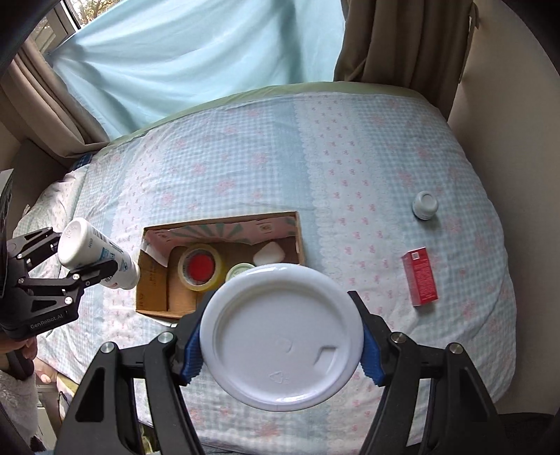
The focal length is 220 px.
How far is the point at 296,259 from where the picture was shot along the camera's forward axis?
40.9 centimetres

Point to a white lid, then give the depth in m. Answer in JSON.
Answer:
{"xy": [282, 338], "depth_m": 0.077}

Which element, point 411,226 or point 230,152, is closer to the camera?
point 411,226

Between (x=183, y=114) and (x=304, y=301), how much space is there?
0.82 m

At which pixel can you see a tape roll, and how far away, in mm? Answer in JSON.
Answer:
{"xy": [200, 268], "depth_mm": 396}

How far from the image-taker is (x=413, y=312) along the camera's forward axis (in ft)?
1.12

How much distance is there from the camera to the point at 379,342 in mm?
69

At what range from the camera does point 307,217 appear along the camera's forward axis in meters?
0.44

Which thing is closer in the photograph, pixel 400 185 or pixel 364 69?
pixel 400 185

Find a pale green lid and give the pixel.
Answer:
[240, 271]

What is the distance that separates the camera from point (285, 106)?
55.6 cm

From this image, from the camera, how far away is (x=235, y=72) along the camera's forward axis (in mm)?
709

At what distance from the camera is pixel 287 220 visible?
14.16 inches

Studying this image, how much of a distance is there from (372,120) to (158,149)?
2.241ft

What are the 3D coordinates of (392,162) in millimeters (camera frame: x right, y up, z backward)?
(274, 189, -447)

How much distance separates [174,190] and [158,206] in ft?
0.21

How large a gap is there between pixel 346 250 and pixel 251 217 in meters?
0.19

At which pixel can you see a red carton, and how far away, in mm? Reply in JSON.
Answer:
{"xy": [420, 277], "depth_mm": 326}

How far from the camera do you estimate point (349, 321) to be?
2.97 inches

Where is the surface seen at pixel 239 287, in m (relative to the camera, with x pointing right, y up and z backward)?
(-0.016, -0.019, -0.081)

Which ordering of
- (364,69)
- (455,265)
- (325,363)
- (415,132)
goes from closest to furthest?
(325,363)
(455,265)
(415,132)
(364,69)

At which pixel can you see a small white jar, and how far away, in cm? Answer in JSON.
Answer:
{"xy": [425, 205], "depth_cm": 35.9}

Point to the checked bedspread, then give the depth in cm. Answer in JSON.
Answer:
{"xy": [245, 168], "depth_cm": 50.0}
